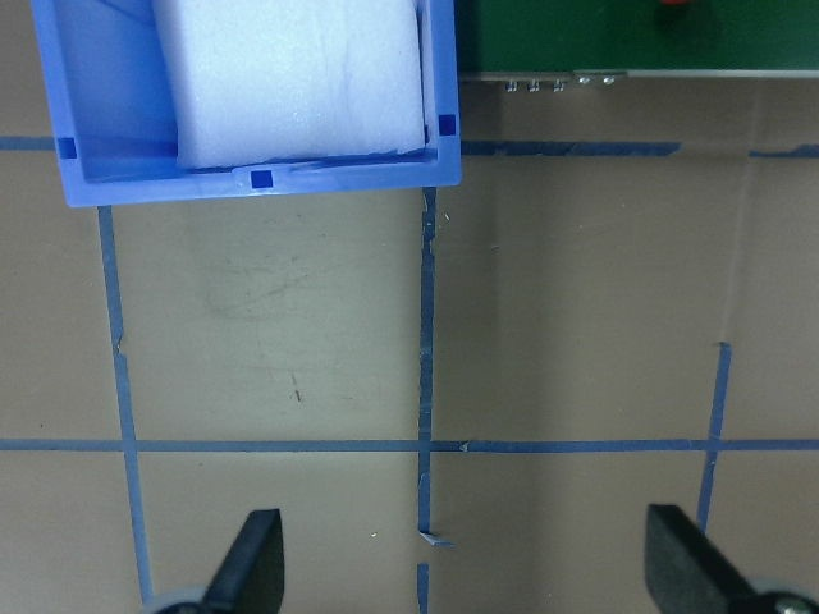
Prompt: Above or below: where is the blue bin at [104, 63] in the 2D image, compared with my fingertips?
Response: Above.

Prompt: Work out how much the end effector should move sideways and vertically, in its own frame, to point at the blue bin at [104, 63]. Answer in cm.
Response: Left: 18.3 centimeters, then up: 17.3 centimeters.

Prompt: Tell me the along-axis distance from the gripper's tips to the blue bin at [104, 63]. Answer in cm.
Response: 18.4 centimeters.

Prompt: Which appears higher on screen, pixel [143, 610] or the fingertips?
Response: The fingertips.

